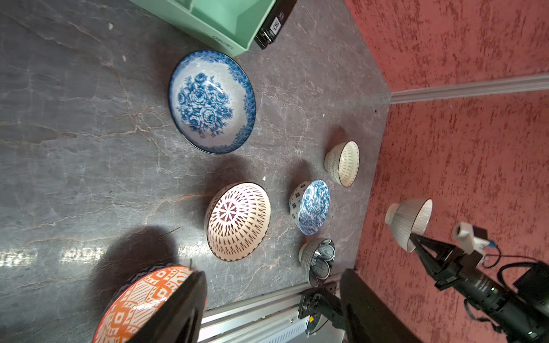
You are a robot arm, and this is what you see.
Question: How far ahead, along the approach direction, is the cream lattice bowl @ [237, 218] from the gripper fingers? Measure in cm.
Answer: 20.1

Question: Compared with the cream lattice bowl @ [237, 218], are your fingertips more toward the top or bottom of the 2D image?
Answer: bottom

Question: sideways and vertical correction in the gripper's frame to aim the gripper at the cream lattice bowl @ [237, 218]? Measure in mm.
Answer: 60 left; 133 down

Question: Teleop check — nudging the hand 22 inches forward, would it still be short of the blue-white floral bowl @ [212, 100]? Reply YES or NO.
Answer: NO

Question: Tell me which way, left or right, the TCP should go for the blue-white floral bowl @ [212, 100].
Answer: left

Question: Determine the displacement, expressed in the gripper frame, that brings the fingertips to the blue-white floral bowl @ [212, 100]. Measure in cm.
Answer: 8.8 left; 4.5 up; 23.6 forward

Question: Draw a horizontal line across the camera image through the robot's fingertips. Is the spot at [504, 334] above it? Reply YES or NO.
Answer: NO

